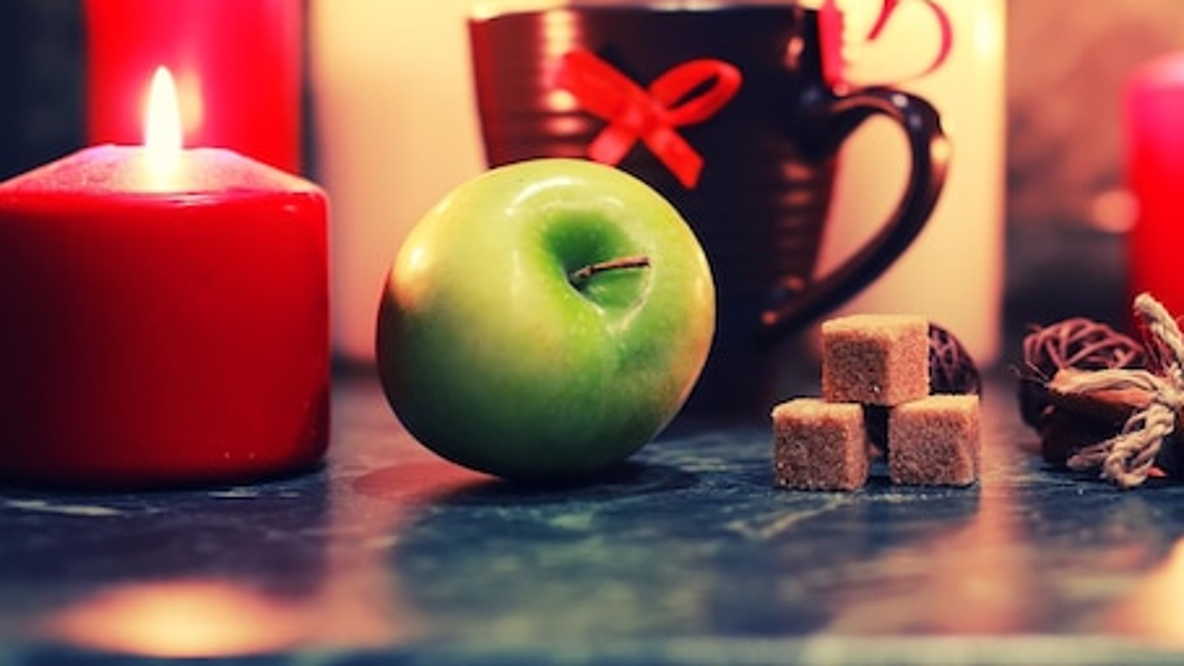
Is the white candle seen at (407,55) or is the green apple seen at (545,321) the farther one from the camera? The white candle.
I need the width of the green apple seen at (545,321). About 7.5 centimeters.
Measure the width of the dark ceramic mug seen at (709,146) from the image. About 11.4 centimeters.
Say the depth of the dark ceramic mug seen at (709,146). About 83.1 centimeters.
